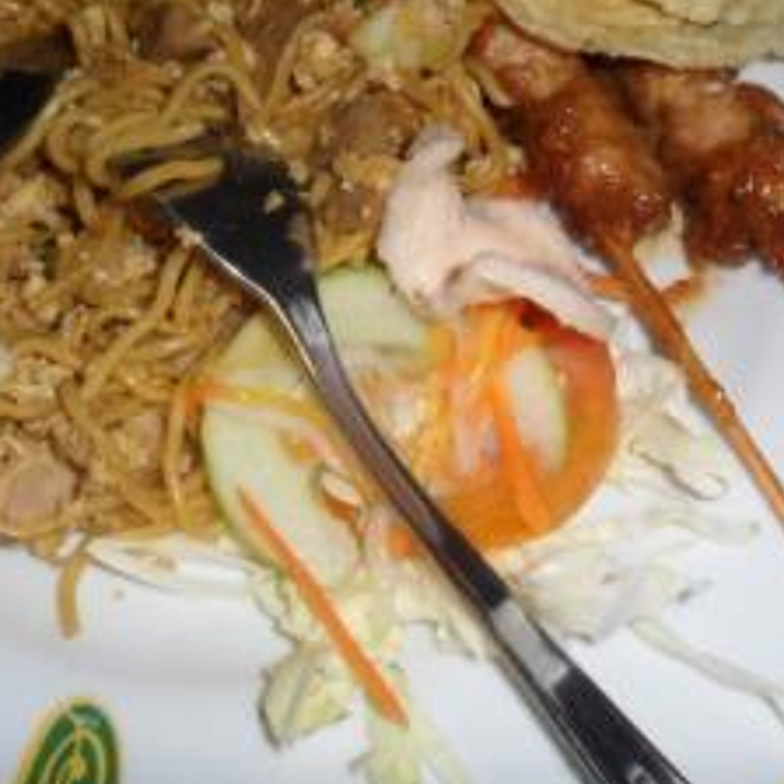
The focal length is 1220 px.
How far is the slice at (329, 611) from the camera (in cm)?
18.5
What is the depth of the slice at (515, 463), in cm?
19.1
